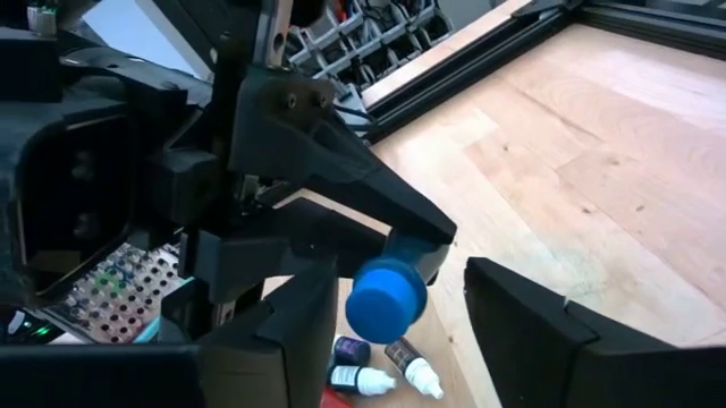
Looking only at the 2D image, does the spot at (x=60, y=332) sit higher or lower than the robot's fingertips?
The spot at (x=60, y=332) is lower in the 2D image.
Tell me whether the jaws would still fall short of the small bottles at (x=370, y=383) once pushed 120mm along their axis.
No
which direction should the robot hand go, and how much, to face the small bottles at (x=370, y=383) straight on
The planar move that aligns the end effector with the small bottles at (x=370, y=383) is 7mm to the left and 145mm down.
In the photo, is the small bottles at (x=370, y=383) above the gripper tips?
No.
